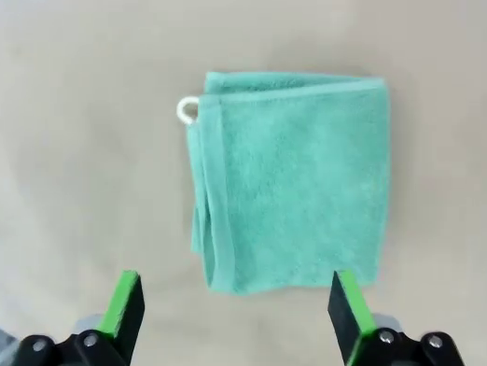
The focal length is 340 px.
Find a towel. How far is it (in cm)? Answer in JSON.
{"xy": [293, 181], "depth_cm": 30.2}
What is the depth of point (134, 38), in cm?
31.1
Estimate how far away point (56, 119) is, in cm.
36.2
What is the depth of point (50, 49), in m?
0.342
